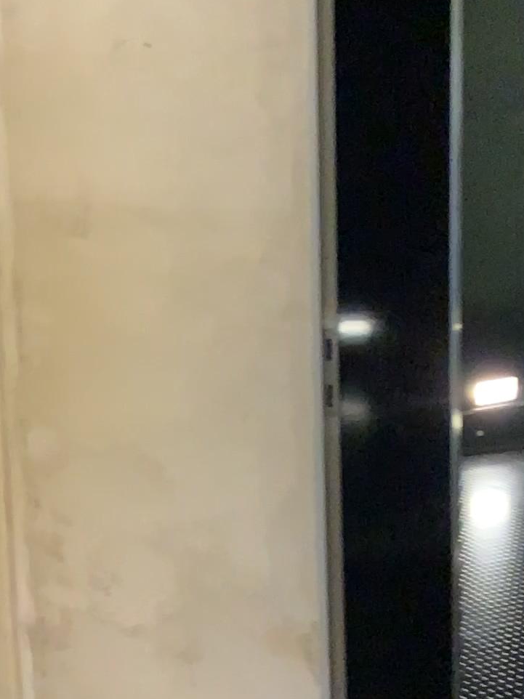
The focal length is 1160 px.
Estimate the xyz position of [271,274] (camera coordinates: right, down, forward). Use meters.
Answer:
(0.02, -0.15, 2.36)

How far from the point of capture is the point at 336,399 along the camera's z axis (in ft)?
8.10

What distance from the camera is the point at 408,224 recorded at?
249cm

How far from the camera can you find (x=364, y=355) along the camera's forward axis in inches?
98.1

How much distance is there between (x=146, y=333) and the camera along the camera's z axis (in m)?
2.33

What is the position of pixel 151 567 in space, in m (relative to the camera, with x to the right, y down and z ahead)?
(-0.23, 0.46, 2.42)

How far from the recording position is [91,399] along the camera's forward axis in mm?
2329

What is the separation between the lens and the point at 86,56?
7.22 feet

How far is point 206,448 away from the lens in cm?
240

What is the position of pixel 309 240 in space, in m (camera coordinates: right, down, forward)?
(0.10, -0.22, 2.37)

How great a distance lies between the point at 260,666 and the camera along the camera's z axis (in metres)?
2.51

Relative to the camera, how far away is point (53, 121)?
7.26 feet
